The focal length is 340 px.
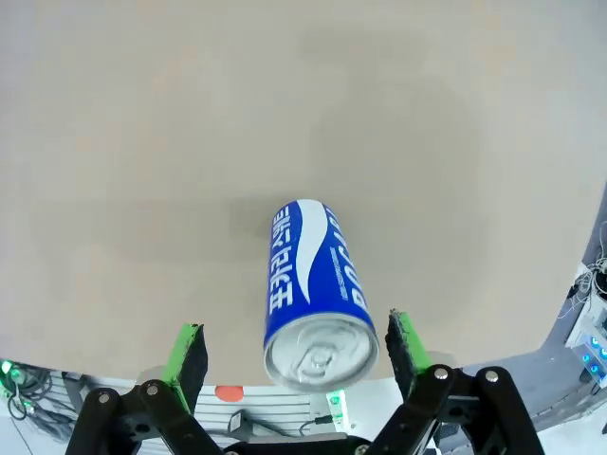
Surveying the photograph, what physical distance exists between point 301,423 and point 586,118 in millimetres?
644

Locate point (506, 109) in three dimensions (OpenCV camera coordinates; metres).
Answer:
(0.162, -0.099, 0.224)

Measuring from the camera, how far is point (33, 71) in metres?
0.184

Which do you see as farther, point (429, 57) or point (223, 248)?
point (223, 248)

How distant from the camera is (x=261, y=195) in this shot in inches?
9.69

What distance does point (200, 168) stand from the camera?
234 millimetres

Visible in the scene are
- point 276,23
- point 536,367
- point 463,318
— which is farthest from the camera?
point 536,367

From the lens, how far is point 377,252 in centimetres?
27.3

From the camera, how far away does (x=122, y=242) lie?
0.835ft

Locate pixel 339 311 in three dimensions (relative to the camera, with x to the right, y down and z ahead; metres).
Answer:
(0.015, 0.032, 0.139)

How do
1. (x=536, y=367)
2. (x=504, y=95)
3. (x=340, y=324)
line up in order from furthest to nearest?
(x=536, y=367) → (x=504, y=95) → (x=340, y=324)

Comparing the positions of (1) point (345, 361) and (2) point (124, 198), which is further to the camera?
(2) point (124, 198)

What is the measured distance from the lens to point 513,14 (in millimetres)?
189

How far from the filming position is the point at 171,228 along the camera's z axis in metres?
0.253

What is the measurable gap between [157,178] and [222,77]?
0.288ft

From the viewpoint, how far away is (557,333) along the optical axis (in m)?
1.641

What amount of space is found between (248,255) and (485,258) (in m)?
0.213

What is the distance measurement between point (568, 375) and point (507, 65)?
9.325ft

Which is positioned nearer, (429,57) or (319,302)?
(319,302)

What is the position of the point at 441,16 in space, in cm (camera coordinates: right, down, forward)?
(9.9, -15.5, 19.3)

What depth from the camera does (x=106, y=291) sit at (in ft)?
0.901

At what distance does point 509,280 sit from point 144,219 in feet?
1.122

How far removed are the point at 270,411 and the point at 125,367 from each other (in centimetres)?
33.0
